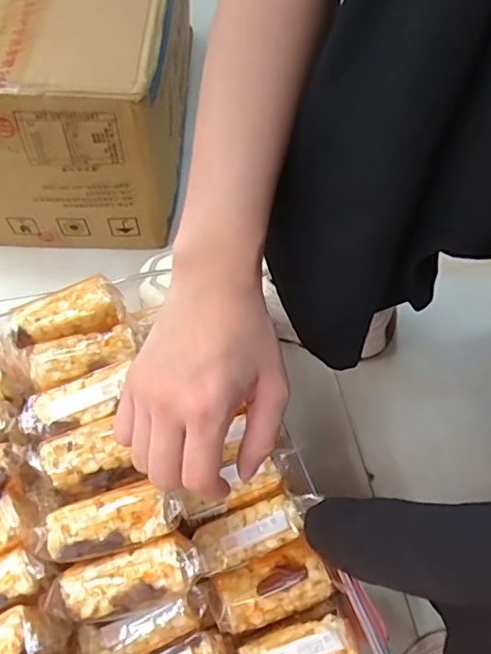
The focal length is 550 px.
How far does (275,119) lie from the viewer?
1.007ft

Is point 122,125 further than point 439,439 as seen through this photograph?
No

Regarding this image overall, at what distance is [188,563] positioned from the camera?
12.89 inches

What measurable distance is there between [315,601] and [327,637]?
0.086 ft

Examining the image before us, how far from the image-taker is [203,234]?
0.982 feet

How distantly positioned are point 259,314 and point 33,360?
0.18m

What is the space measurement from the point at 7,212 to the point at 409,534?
19.34 inches

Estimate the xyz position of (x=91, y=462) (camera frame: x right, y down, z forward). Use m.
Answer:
(-0.102, 0.089, 0.356)

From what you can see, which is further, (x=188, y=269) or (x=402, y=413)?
(x=402, y=413)

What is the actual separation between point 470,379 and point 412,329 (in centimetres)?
7.8

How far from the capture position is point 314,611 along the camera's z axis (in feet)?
1.23

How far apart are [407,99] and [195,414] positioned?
0.565 ft

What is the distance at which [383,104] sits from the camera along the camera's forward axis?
259mm

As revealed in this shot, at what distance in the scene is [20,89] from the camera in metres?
0.46

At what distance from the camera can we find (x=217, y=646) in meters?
0.35

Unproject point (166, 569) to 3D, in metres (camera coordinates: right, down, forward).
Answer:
(-0.048, 0.147, 0.327)

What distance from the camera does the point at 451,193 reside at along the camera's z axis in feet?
0.88

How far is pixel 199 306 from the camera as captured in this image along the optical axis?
0.972 ft

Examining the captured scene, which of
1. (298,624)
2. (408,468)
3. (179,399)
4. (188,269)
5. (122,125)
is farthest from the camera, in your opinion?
(408,468)

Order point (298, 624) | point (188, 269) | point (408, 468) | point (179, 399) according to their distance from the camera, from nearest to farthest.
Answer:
point (179, 399)
point (188, 269)
point (298, 624)
point (408, 468)

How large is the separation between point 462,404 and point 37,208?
1.547ft

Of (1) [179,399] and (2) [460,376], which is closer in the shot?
(1) [179,399]

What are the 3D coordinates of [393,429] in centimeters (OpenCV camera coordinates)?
(14.3, 10.1, 54.5)
